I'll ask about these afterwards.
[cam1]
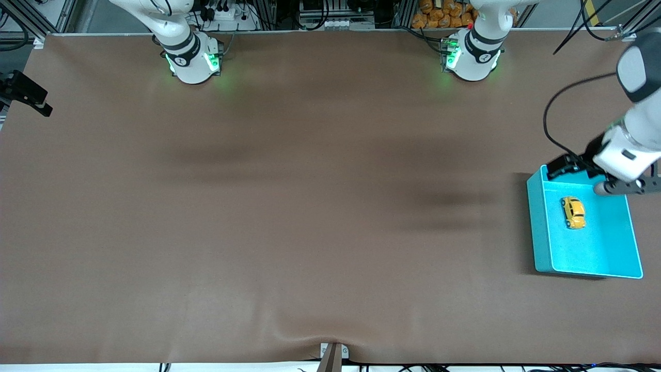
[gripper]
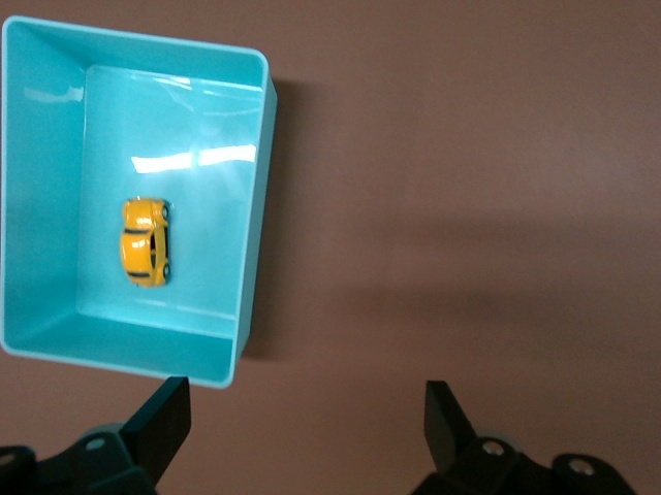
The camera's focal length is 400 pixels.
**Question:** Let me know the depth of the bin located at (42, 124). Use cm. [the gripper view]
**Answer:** 41.6

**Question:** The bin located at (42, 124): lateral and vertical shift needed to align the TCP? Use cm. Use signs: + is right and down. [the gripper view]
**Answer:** (-29.5, -17.4)

